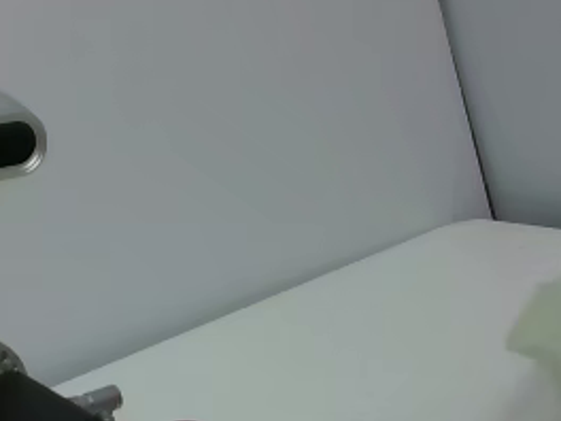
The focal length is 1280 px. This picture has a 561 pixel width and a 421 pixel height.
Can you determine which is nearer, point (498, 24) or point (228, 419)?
point (228, 419)

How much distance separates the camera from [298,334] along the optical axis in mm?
850

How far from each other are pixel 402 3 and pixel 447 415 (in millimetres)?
427

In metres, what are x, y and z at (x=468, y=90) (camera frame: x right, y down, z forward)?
(0.144, -0.091, 1.016)

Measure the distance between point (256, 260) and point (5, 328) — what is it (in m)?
0.195

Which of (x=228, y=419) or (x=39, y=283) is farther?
(x=39, y=283)

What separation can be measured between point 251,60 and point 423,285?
0.687 ft

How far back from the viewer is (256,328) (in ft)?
2.913

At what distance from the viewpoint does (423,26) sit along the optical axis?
3.287 feet

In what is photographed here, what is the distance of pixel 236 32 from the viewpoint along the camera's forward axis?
36.94 inches

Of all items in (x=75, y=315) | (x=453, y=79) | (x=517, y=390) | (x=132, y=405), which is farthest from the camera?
(x=453, y=79)

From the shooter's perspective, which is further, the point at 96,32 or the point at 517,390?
the point at 96,32

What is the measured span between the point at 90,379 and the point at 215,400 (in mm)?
142

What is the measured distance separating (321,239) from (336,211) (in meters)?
0.024

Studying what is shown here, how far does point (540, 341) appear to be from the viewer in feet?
1.874

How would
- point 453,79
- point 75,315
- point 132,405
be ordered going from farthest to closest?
point 453,79 → point 75,315 → point 132,405

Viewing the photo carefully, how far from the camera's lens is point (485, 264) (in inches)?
34.84

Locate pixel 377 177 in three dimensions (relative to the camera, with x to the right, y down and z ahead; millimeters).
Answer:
(74, -25, 1000)

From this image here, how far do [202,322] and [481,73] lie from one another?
27.9 centimetres

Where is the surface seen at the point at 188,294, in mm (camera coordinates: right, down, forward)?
(-68, 61, 943)

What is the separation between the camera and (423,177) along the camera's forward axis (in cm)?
101.7

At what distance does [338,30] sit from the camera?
97.3 cm

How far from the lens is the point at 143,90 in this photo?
913 millimetres
